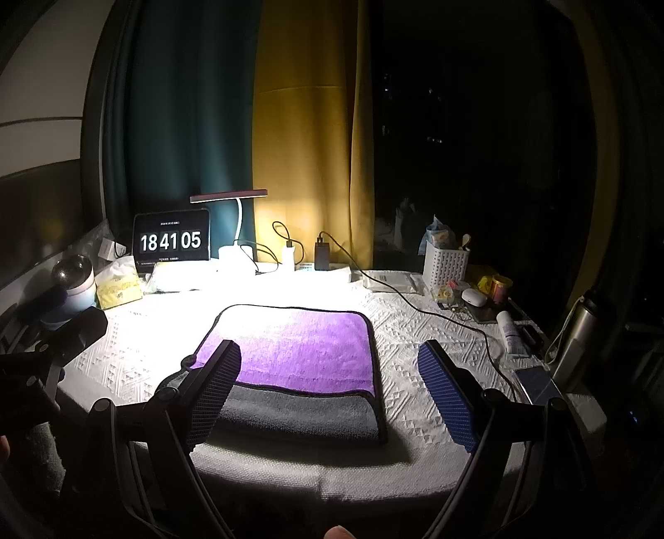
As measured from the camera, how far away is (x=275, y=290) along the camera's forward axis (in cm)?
59.5

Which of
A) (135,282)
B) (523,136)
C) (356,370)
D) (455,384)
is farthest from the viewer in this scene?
(523,136)

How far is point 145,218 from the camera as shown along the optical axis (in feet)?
1.932

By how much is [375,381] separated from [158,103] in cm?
87.8

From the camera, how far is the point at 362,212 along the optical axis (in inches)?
25.05

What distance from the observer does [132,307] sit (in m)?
0.453

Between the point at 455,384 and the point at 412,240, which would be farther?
the point at 412,240

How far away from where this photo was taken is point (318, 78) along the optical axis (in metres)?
0.472

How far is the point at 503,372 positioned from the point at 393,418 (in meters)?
0.218

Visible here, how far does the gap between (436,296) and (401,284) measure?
9.1 centimetres

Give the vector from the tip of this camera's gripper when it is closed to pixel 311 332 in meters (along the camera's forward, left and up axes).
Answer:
(0.323, 0.035, -0.075)

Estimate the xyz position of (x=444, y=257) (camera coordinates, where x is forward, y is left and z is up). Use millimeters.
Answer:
(581, -280, 33)

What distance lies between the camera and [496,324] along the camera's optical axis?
0.464 m

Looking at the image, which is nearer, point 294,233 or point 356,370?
point 356,370

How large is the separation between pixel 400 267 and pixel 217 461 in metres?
0.660

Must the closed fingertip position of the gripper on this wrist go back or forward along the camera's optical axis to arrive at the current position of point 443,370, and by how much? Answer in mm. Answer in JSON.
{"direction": "back", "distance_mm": 42}

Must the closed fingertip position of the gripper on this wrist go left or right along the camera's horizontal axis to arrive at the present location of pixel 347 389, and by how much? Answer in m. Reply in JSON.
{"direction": "right", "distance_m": 0.024}

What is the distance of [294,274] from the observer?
0.644m

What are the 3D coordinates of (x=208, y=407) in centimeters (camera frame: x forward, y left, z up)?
(7.4, 4.3, -4.9)

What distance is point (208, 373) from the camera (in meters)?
0.082

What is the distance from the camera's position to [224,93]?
0.507 meters

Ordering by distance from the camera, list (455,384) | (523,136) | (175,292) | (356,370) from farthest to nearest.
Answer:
(523,136)
(175,292)
(356,370)
(455,384)

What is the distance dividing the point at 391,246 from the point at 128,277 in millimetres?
697

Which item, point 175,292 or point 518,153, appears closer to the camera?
point 175,292

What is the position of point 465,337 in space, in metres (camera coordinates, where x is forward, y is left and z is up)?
(0.437, -0.264, -0.130)

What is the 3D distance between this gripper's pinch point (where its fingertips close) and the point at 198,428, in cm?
8.0

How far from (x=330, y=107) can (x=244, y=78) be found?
26.5 cm
